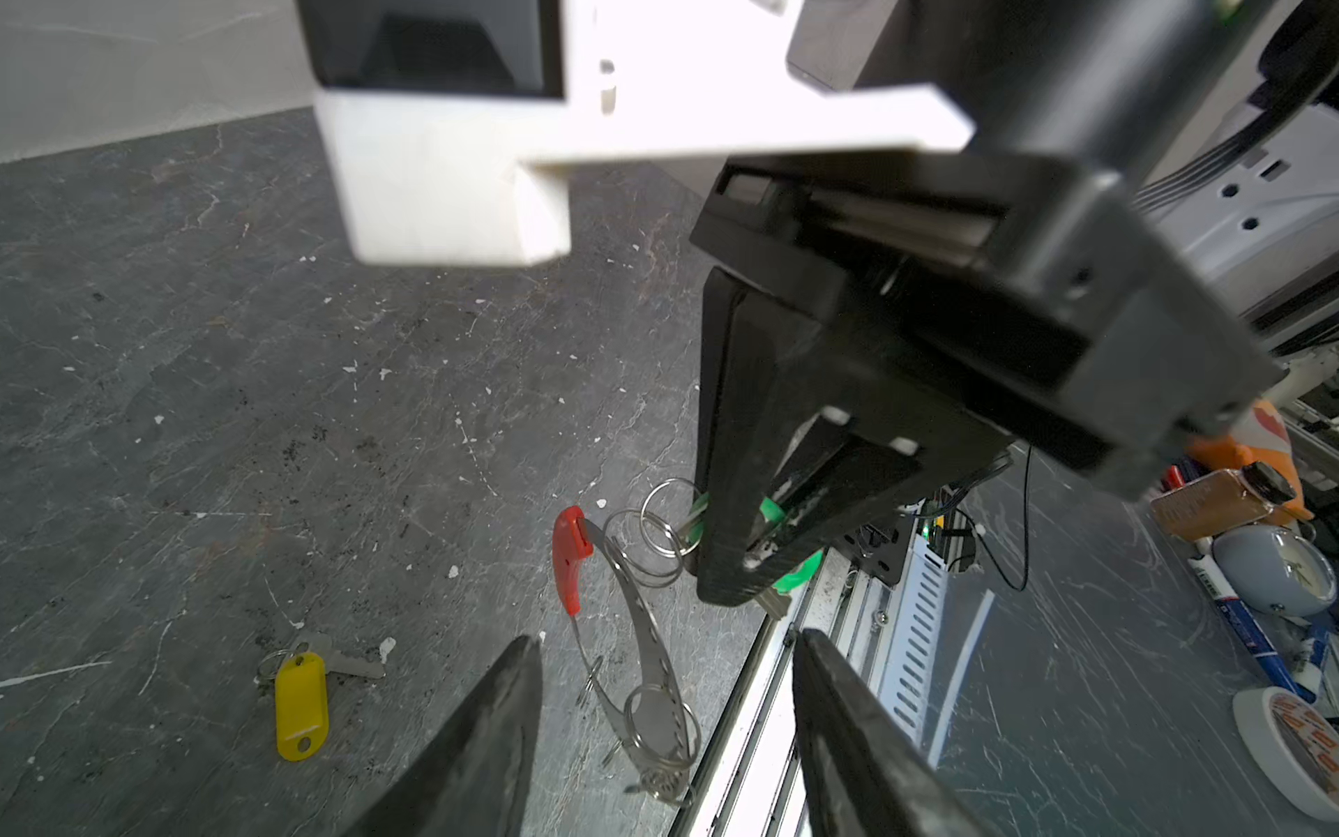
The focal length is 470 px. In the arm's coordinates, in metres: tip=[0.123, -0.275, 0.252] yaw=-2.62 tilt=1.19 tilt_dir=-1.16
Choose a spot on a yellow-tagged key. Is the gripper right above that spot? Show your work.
Yellow-tagged key: pixel (300, 705)
Where the gripper would land: (549, 773)
Error right in the picture ≈ -0.136 m
Error up in the picture ≈ 0.025 m
Picture right, in the arm's axes = (cos(yaw), sin(yaw)) = (cos(-2.62), sin(-2.62)) = (-0.867, -0.498)
Picture up, in the arm's axes = (-sin(yaw), cos(yaw)) = (0.498, -0.867)
Move = error right × picture right + error up × picture up = -0.136 × (-0.867, -0.498) + 0.025 × (0.498, -0.867) = (0.130, 0.046) m
New position = tip + move = (0.123, -0.275) + (0.130, 0.046) = (0.253, -0.229) m
Distance to move = √(0.130² + 0.046²) = 0.138 m
Lined up (within 0.02 m)? 0.138 ≥ 0.02, so no
